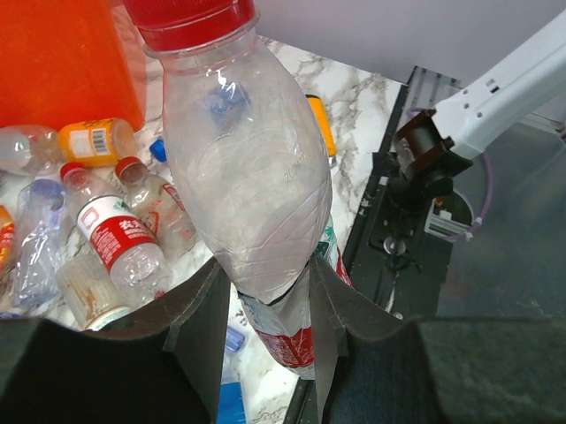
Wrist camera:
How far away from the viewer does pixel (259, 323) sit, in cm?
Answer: 14.5 cm
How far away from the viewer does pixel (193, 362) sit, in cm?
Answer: 8.2 cm
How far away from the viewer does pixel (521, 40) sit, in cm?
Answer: 57.3 cm
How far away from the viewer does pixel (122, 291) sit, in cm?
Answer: 38.0 cm
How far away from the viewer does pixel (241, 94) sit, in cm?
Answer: 9.8 cm
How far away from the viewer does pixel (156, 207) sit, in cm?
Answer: 43.4 cm
